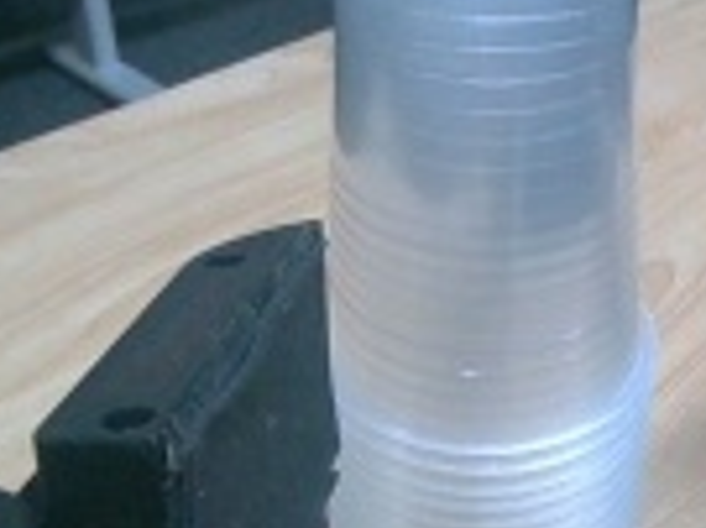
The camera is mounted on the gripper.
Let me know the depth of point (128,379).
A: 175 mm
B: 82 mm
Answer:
B: 82 mm
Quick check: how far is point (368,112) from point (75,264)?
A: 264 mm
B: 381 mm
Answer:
A: 264 mm
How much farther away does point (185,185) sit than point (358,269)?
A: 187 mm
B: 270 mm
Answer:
B: 270 mm
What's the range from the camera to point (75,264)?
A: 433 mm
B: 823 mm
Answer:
A: 433 mm
